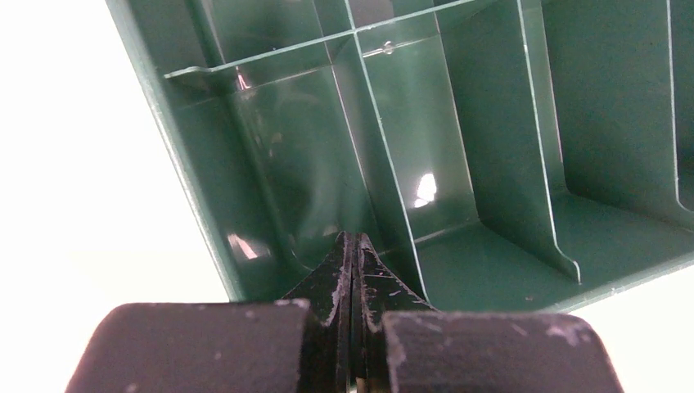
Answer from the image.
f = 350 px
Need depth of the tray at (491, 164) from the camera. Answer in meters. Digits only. 0.180
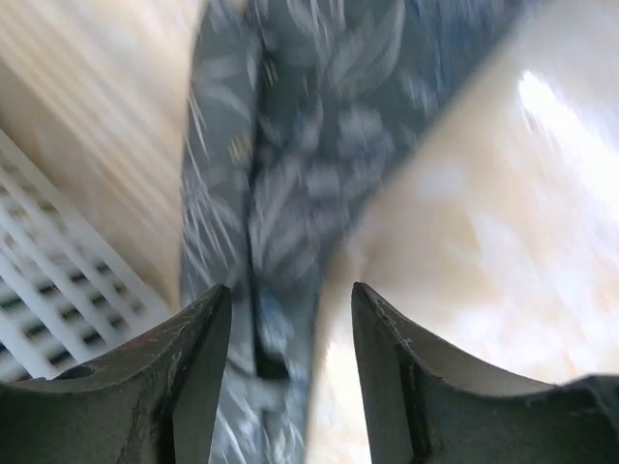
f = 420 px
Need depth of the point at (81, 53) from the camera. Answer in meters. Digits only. 0.161
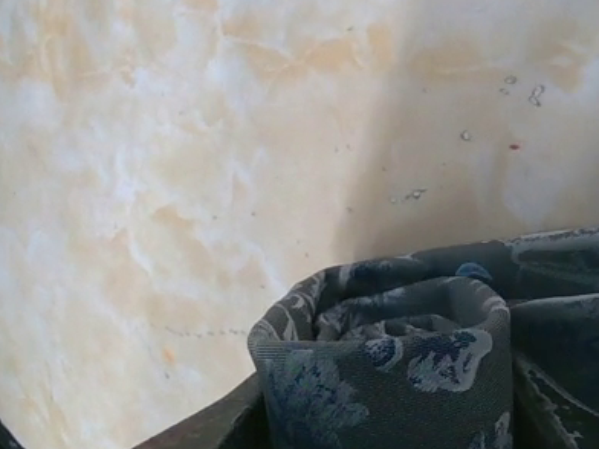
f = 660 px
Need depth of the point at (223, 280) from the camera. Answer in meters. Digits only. 0.216
